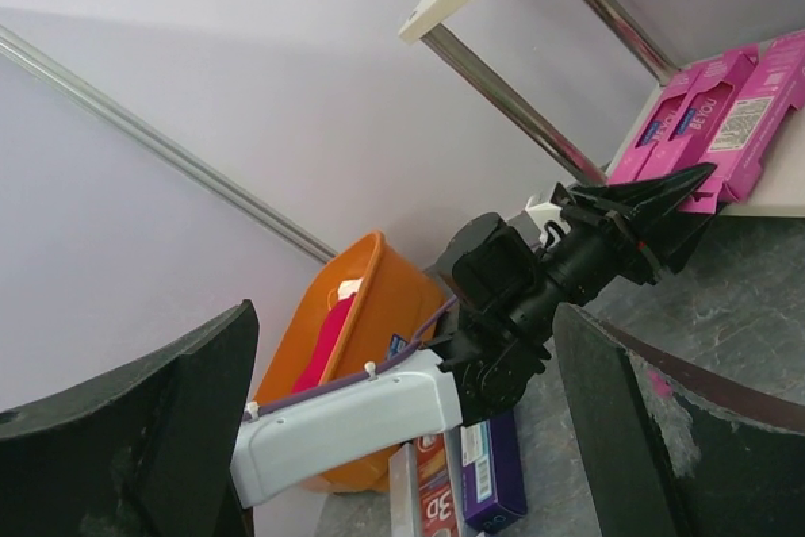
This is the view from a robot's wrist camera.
(1) How far laterally do the gripper fingers have to travel to be aligned with the purple carton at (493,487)?
Solution: I'd say 3.2 in right.
(2) How far ahead along the tool axis is the purple carton from the TCP?
Solution: About 2.7 in along the axis.
